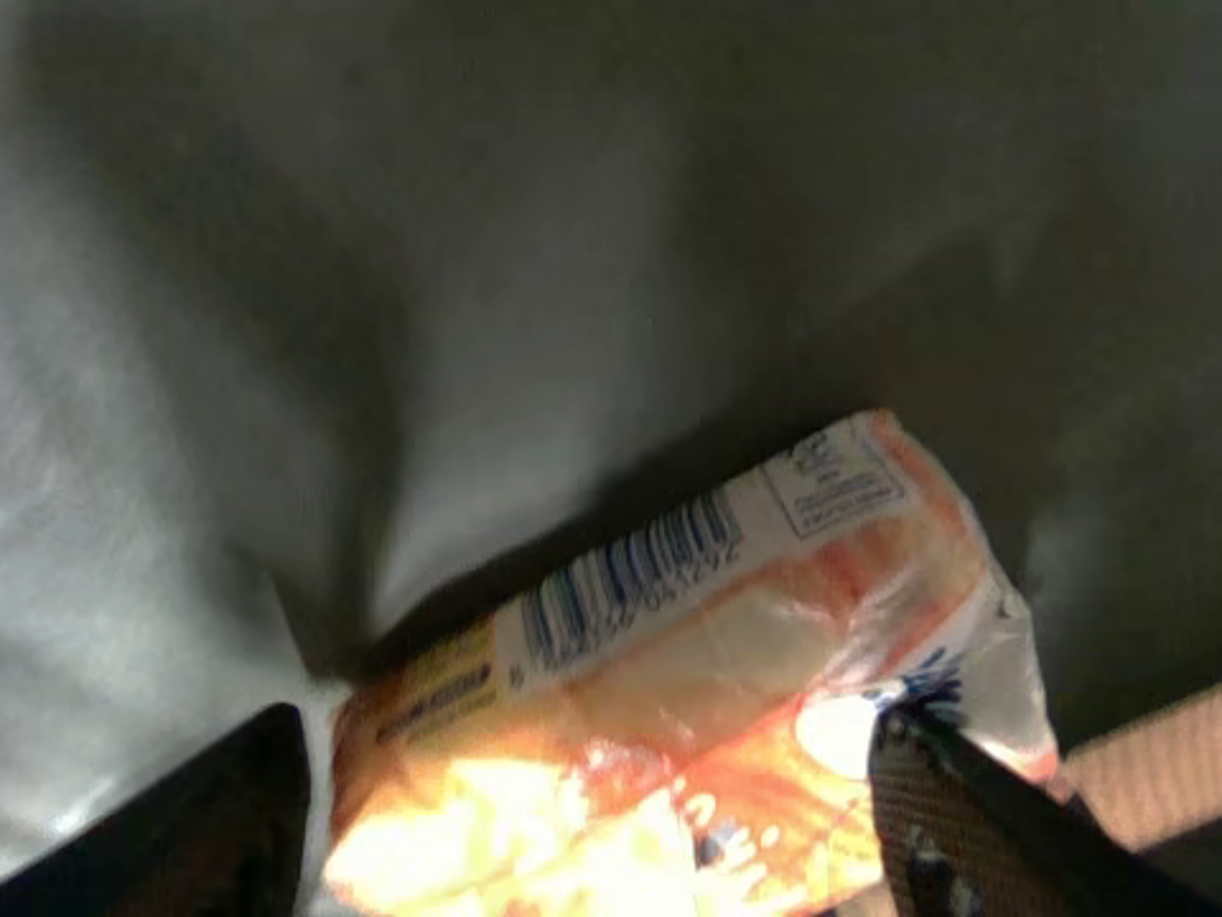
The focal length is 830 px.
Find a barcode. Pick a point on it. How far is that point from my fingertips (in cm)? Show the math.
Where the fingertips would meet: pixel (575, 752), depth ≈ 9.5 cm
Barcode: pixel (642, 571), depth ≈ 8.7 cm
Forward = object depth − fingertip depth = 8.7 − 9.5 = -0.8 cm
Right of the fingertips ≈ 0.7 cm
Down from the fingertips ≈ -2.2 cm
Distance = √(forward² + right² + down²) = √((-0.8)² + 0.7² + (-2.2)²) = 2.4 cm
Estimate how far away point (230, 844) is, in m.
0.080
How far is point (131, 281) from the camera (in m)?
0.070
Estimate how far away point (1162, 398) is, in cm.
9.7
